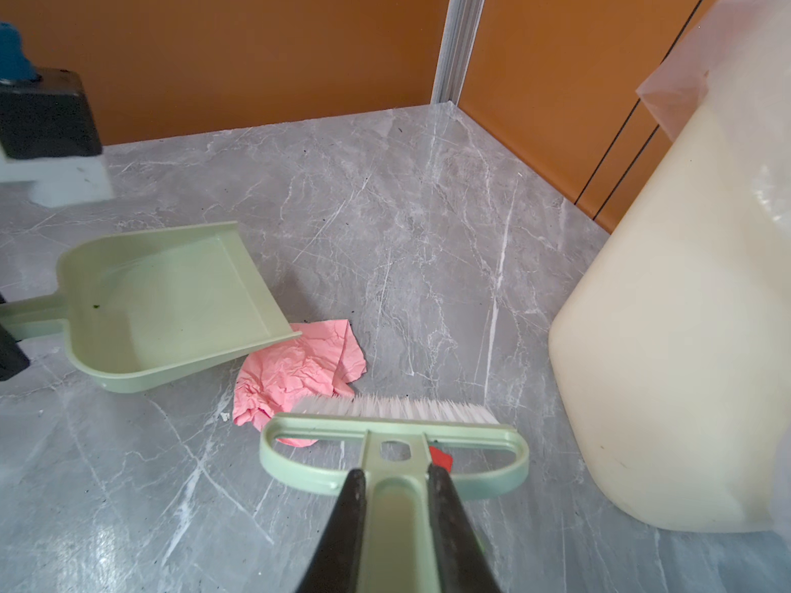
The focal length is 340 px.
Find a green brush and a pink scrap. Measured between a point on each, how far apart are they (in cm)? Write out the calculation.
Green brush: pixel (400, 525), depth ≈ 7.3 cm
Pink scrap: pixel (312, 365), depth ≈ 28.9 cm
Difference across the image ≈ 7.3 cm
Depth difference = 28.9 − 7.3 = 21.6 cm
Total distance = √(difference across the image² + depth difference²) = √(7.3² + 21.6²) = 22.8 cm
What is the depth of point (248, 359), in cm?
28.5
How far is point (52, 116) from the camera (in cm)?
13.6
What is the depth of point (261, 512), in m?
0.229
